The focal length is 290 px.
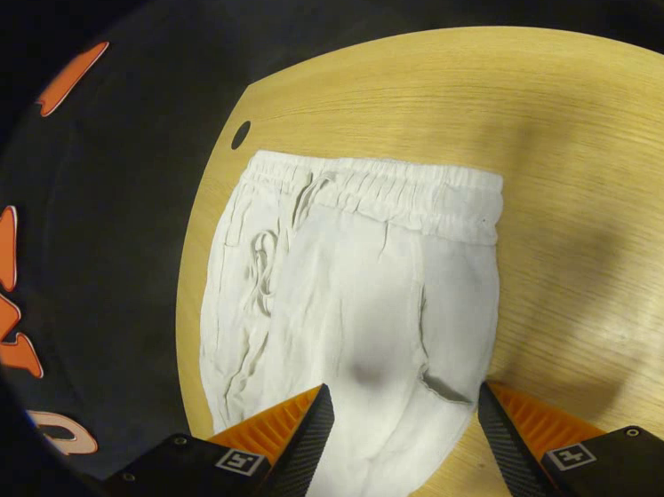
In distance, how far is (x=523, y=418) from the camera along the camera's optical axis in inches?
2.89

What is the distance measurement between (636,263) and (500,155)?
9.9 cm

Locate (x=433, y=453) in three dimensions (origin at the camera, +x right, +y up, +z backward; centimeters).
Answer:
(5.3, -14.1, -12.2)

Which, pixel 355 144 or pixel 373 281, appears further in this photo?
pixel 355 144

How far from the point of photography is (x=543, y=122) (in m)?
0.113

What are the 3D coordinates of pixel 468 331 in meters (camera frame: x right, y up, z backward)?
(0.068, -0.048, -0.125)

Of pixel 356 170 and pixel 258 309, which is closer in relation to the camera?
pixel 356 170

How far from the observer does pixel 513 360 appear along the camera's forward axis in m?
0.108

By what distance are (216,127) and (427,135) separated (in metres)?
0.501

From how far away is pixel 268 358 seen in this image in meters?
0.236

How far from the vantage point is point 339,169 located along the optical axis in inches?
8.30

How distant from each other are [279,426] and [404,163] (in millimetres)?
179

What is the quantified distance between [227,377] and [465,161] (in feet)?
1.177

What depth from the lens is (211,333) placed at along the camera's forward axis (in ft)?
1.146

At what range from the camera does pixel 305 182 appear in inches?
9.57

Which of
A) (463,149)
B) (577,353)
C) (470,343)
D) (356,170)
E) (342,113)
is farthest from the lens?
(342,113)

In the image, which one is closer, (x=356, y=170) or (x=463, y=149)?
(x=463, y=149)

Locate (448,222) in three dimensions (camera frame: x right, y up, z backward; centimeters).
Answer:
(6.0, 1.6, -13.9)

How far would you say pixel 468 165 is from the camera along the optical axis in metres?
0.146

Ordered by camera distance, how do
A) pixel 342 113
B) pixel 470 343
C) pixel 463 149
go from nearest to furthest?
pixel 470 343
pixel 463 149
pixel 342 113

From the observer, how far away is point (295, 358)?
20.9 centimetres

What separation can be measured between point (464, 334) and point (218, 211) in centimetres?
39.4

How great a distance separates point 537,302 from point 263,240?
234mm
